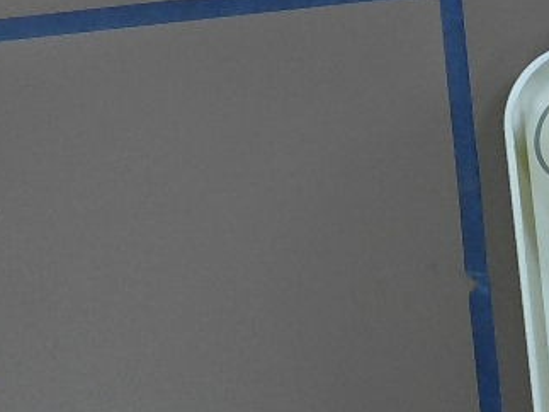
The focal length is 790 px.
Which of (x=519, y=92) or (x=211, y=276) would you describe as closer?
(x=519, y=92)

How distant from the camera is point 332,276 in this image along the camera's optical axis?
35.9 cm

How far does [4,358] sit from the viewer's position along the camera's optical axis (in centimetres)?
37.6

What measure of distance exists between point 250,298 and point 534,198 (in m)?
0.135

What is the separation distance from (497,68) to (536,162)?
0.148 ft

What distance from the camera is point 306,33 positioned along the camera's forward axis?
34.9 centimetres

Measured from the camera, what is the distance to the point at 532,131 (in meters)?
0.343

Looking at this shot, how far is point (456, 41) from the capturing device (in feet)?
1.127

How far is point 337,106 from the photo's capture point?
1.151 feet

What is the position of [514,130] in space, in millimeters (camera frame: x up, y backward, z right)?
(33, -341, 106)

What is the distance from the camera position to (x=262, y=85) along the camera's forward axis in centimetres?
35.3

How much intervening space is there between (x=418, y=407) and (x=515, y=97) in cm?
14.6

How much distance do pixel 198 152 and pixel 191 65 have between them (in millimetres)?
39

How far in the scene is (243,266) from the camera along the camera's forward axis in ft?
1.187

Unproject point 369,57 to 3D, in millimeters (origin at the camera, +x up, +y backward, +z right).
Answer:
(66, -348, 42)

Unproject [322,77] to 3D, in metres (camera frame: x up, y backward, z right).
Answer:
(0.057, -0.350, 0.021)

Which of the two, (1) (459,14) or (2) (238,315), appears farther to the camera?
(2) (238,315)

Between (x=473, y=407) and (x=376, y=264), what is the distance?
79 mm

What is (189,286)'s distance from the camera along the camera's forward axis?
0.365 meters

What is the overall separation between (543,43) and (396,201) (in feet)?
0.315

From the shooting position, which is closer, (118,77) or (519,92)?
(519,92)
